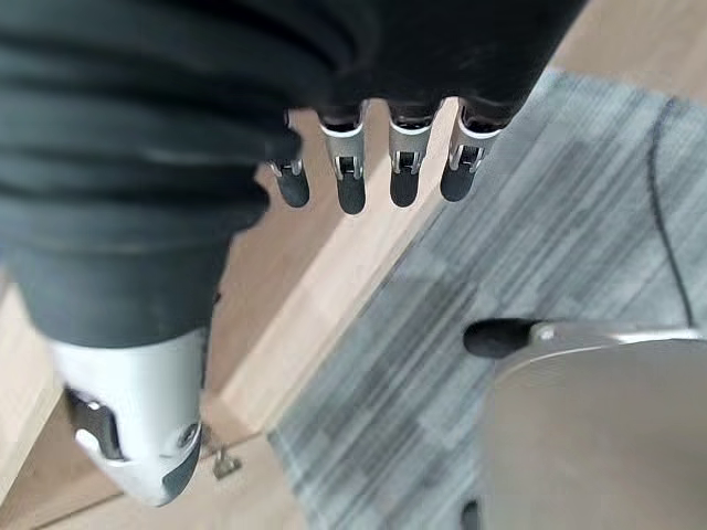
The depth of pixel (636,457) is 16.3 cm.
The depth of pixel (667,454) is 15.7 cm.
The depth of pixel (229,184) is 5.7 cm.
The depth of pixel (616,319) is 52.7 cm.
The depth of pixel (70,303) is 5.4 cm.
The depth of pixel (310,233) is 63.8 cm.
